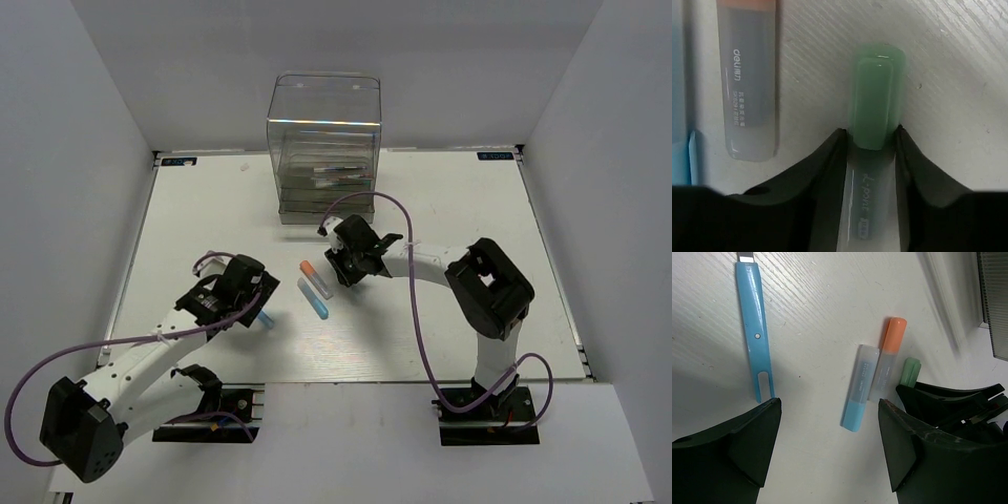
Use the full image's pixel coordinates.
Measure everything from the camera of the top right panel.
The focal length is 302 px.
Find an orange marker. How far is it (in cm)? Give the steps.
Pixel: (747, 29)
Edge pixels: (719, 38), (776, 37)
Size in pixels = sqrt((776 - 719)**2 + (38 - 37)**2) = 57 px
True size ~ 2.3 cm
Distance = focal length * true size / size in pixels = 302 * 2.3 / 57 = 12.2 cm
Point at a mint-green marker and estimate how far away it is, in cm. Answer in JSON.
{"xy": [878, 93], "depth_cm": 13.0}
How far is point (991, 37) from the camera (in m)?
0.134
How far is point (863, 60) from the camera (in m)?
0.126
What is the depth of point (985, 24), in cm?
13.3
